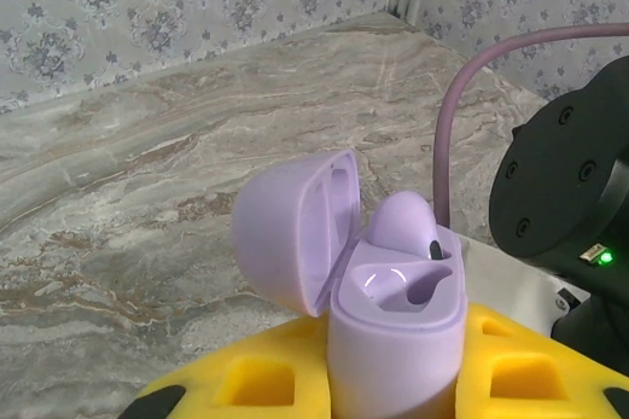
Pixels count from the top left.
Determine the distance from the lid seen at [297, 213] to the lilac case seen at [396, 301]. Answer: approximately 2.0cm
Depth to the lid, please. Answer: approximately 6.3cm
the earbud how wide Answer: approximately 1.0cm
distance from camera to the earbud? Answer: approximately 7.4cm
